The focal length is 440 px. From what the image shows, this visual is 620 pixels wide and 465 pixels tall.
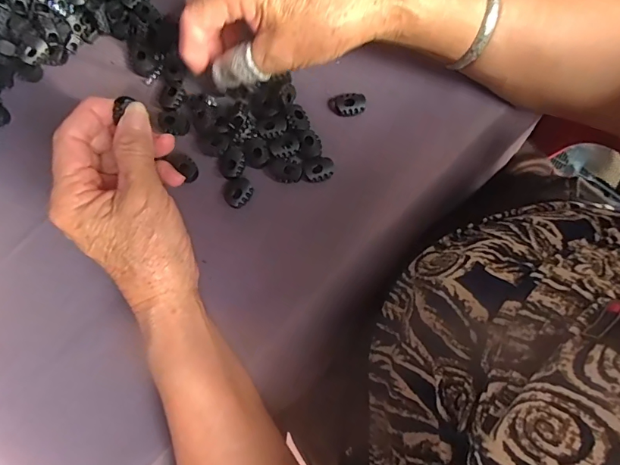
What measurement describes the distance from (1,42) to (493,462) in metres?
0.42

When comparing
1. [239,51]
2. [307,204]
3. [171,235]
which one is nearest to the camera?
[171,235]

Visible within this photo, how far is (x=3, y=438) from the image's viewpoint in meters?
0.29

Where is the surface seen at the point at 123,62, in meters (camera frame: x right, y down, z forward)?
(-0.146, -0.133, 0.342)

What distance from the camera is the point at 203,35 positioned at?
0.28m

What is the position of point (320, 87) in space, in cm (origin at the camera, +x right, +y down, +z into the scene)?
(0.8, -11.1, 33.4)

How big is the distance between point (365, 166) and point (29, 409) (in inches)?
11.35

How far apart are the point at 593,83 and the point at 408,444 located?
26.3 centimetres

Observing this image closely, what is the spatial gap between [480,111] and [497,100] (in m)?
0.02

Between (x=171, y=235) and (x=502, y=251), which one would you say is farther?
(x=502, y=251)

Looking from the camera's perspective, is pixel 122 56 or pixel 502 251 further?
pixel 122 56

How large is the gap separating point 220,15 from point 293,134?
0.09m

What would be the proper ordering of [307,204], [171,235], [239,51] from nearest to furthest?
[171,235]
[239,51]
[307,204]

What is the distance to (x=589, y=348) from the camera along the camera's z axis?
21.0 centimetres

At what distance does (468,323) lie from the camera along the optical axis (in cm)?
27.9

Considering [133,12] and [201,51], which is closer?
[201,51]

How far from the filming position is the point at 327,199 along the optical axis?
1.037 ft

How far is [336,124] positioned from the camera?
32.7cm

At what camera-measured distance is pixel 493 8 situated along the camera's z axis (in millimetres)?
270

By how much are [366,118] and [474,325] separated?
0.17 metres

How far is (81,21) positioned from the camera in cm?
34.2

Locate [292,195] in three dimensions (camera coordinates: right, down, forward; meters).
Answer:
(-0.012, -0.027, 0.319)

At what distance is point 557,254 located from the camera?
281mm
